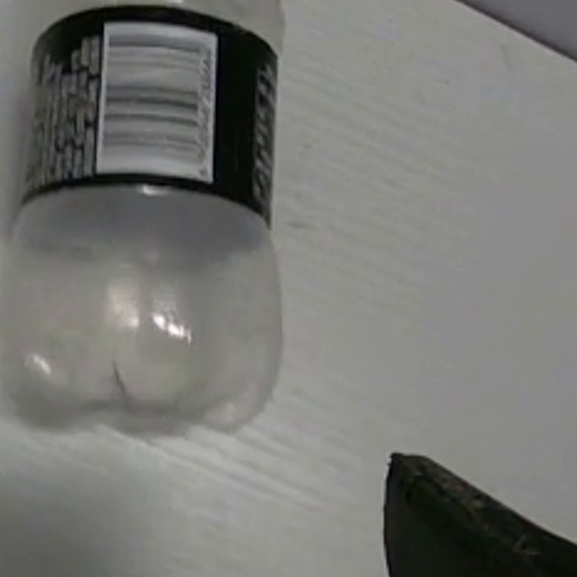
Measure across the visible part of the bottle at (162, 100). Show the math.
Actual size ~ 5.3 cm
Endpoints: (33, 100), (273, 100)
Size in the image = 273 - 33 = 240 px
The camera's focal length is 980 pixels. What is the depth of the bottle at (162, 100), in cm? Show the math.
Distance from the camera = focal length * actual size / size in the image = 980 * 5.3 / 240 = 21.6 cm
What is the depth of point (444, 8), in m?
0.280
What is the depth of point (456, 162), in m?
0.277
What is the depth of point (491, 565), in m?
0.103
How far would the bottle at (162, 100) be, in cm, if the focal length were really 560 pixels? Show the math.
Distance from the camera = focal length * actual size / size in the image = 560 * 5.3 / 240 = 12.4 cm
